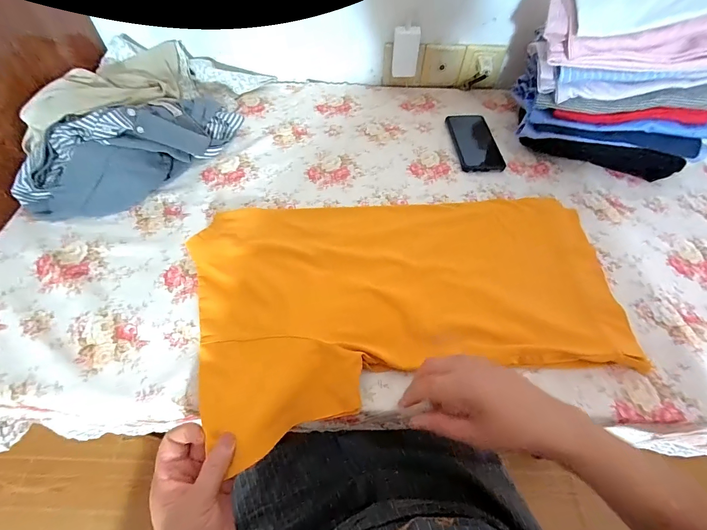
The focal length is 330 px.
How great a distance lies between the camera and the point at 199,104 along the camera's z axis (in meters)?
0.586

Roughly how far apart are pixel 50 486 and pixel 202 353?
3.356ft

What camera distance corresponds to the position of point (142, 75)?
658 mm

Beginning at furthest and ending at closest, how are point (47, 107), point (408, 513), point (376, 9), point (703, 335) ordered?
point (376, 9), point (47, 107), point (703, 335), point (408, 513)

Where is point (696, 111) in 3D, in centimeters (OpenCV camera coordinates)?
(50.9, -22.8, 48.3)

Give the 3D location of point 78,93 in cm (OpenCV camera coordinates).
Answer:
(-43.0, -26.7, 50.9)

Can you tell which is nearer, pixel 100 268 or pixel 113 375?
pixel 113 375

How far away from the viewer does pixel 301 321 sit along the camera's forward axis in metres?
0.401

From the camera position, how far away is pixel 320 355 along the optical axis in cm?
37.6

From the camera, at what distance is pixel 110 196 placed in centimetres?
51.0

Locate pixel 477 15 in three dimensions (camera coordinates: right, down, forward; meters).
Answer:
(0.243, -0.488, 0.636)

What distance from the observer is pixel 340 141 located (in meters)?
0.619

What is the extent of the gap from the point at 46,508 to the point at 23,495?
0.283 ft

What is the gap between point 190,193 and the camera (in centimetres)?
54.4

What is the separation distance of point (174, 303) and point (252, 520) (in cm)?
34.7

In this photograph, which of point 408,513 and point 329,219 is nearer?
point 408,513

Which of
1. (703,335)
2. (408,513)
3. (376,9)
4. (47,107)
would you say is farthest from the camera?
(376,9)

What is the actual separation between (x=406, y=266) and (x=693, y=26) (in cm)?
47.9

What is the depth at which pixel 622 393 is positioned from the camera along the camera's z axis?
380 mm

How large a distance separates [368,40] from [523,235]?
21.17 inches

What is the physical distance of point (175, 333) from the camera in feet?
1.346

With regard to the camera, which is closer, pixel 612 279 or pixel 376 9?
pixel 612 279

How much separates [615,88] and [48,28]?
0.975 m
